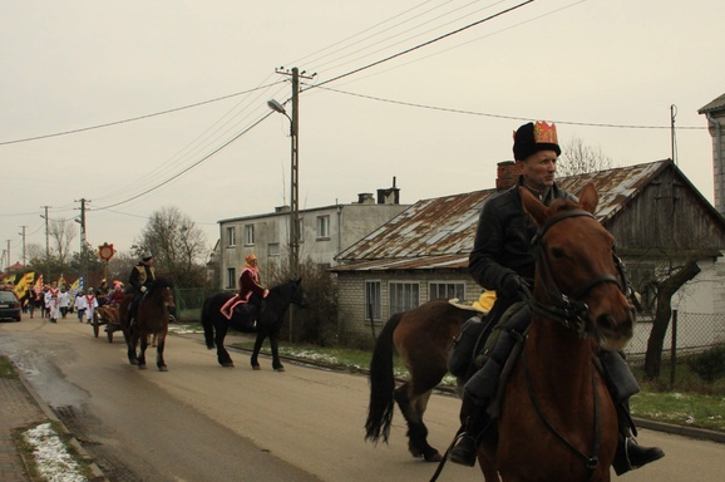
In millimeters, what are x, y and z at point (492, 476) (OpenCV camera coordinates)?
(847, 1536, 4569)

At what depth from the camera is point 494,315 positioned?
15.6 ft

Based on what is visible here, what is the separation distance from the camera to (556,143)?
442 cm

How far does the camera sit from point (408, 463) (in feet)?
25.3

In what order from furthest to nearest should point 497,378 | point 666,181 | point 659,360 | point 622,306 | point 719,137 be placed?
1. point 719,137
2. point 666,181
3. point 659,360
4. point 497,378
5. point 622,306

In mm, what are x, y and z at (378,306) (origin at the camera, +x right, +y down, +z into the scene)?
(572, 2400, 25670)

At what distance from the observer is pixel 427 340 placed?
7.50 metres

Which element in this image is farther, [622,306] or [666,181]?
[666,181]

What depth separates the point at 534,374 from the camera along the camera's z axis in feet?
12.4

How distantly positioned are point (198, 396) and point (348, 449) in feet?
16.5

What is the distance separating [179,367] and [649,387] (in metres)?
10.6

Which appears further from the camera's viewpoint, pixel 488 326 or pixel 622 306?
pixel 488 326

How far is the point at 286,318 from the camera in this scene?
25.4m

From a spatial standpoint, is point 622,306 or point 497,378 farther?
point 497,378

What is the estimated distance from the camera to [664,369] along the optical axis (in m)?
17.6

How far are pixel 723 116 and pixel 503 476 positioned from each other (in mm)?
26551

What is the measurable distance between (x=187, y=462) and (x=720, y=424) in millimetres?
6820

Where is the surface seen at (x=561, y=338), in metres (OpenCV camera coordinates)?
(1.02, 0.50, 3.59)

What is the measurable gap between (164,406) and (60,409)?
1640 mm

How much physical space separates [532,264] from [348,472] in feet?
12.4

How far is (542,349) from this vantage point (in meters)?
3.71

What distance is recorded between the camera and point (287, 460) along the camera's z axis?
25.7ft

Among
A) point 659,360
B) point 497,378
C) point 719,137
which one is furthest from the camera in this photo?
point 719,137
